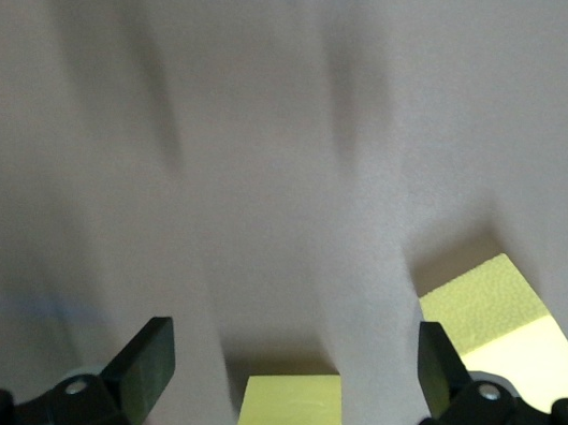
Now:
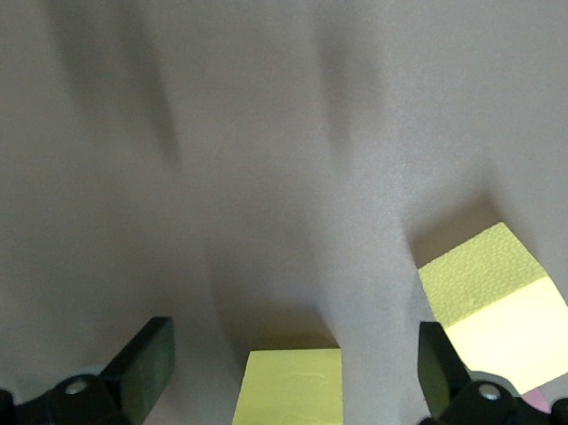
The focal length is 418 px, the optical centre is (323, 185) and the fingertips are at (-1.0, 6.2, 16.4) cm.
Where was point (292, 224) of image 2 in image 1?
[293, 251]
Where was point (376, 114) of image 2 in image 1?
[381, 140]
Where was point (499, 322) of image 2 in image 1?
[500, 359]
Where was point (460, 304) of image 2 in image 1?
[461, 338]
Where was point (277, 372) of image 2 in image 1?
[276, 399]
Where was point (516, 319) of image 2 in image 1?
[518, 356]
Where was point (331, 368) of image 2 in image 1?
[330, 396]
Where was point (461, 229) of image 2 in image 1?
[462, 259]
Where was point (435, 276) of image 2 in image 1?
[436, 306]
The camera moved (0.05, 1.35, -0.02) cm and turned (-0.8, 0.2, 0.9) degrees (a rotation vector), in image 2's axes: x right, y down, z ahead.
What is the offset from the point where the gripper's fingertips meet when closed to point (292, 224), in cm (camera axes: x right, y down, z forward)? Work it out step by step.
Match in image 1: (293, 251)
Lens distortion: small
With the camera's turn undone = (293, 251) rotated by (0.8, -0.2, -0.9) degrees = (293, 246)
Shift in y = 246 - 224 = 22 px
Pixels from centre = 246 - 185 = 61 px
Depth = (focal length · move down - pixels from centre · move ahead) / shift = (418 · 1.35 - 61 · (-0.02)) / 22 = (564.3 - (-1.22)) / 22 = 565.52 / 22 = 25.7 cm
Right of the camera = (x - centre x) · depth / focal length = (292 - 323) · 25.7 / 418 = -1.9 cm
Down from the camera = (y - centre y) · depth / focal length = (224 - 185) · 25.7 / 418 = 2.4 cm
From the fingertips = (right, down, depth) - fingertips = (-1.9, 2.4, 25.7) - (-1.0, 6.2, 16.4) = (-0.9, -3.8, 9.3) cm
Is that point where the fingertips would close? no
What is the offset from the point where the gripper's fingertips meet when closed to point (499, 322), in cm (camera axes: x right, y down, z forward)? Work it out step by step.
Match in image 1: (500, 359)
Lens distortion: small
With the camera's turn undone = (500, 359) rotated by (0.8, -0.2, -0.9) degrees = (500, 349)
Shift in y = 349 - 322 = 27 px
Pixels from centre = 349 - 185 = 164 px
Depth = (focal length · move down - pixels from centre · move ahead) / shift = (418 · 1.35 - 164 · (-0.02)) / 27 = (564.3 - (-3.28)) / 27 = 567.58 / 27 = 21.0 cm
Right of the camera = (x - centre x) · depth / focal length = (499 - 323) · 21.0 / 418 = 8.8 cm
Down from the camera = (y - centre y) · depth / focal length = (322 - 185) · 21.0 / 418 = 6.9 cm
From the fingertips = (right, down, depth) - fingertips = (8.8, 6.9, 21.0) - (-1.0, 6.2, 16.4) = (9.8, 0.7, 4.6) cm
Is that point where the fingertips would close? no
